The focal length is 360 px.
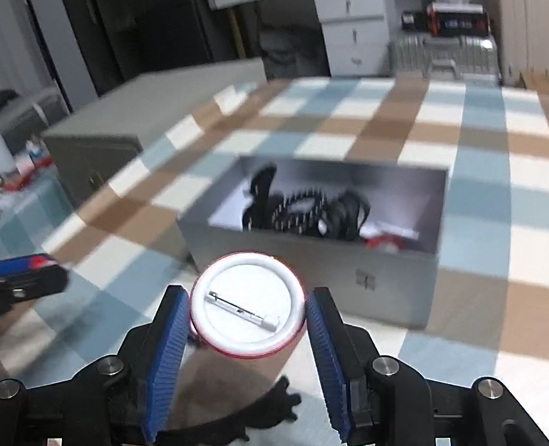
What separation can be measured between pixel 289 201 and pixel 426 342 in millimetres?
150

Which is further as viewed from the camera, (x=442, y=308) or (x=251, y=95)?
(x=251, y=95)

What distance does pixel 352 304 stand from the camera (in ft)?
0.746

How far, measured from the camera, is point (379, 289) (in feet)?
0.682

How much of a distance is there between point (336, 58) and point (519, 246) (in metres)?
1.671

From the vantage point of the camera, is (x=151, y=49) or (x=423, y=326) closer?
(x=423, y=326)

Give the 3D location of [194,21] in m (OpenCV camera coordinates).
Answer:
(-0.441, -1.145, 1.791)

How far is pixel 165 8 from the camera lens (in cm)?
180.2

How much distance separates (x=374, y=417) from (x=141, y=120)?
0.578m

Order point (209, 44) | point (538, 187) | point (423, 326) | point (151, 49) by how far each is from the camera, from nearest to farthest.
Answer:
point (423, 326) → point (538, 187) → point (209, 44) → point (151, 49)

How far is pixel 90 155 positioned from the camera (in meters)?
0.606

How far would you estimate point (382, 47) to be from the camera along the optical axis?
153.0cm

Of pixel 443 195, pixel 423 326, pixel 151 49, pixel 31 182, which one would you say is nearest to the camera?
pixel 423 326

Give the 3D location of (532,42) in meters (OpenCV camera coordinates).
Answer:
(1.141, -0.752, 1.120)

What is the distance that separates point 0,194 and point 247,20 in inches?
73.08

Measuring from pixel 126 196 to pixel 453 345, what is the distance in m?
0.409

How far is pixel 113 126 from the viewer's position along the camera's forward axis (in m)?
0.568

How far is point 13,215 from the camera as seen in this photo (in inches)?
28.20

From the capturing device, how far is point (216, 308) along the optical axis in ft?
0.405

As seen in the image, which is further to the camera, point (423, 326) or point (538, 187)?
point (538, 187)

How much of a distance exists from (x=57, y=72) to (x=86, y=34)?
605mm

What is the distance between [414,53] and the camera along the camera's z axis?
4.157 ft

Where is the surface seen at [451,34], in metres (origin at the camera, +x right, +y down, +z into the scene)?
(0.715, -0.725, 1.158)
